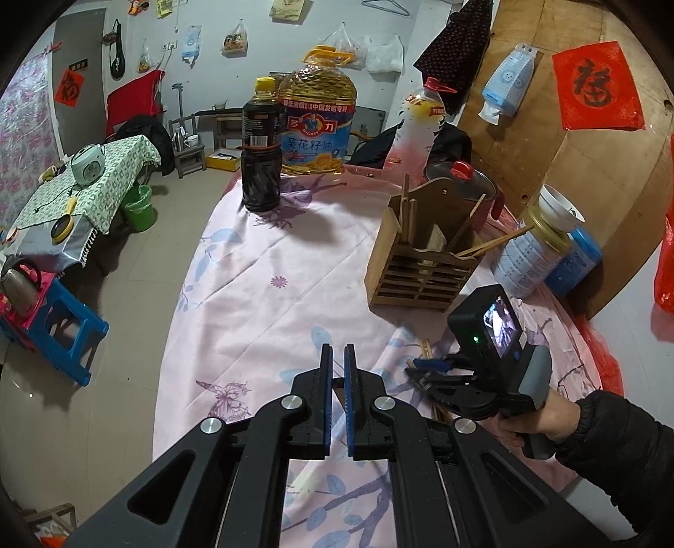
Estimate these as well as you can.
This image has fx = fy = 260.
Along the camera's viewing axis, point 366,284 is 41 centimetres out.
The estimated depth of point 476,85 from the camera is 83 centimetres.
From the viewpoint of this photo, point 486,135 is 85 centimetres away.
With point 516,439 set to zero depth, point 390,126 sits at 190 centimetres.
The picture puts point 537,403 at a depth of 15 centimetres.
Point 122,237 appears at a camera distance of 131 centimetres.
The estimated distance from point 537,403 to point 122,237 is 208 centimetres.
A string stretched from point 390,126 to point 476,85 would measure 140 centimetres.
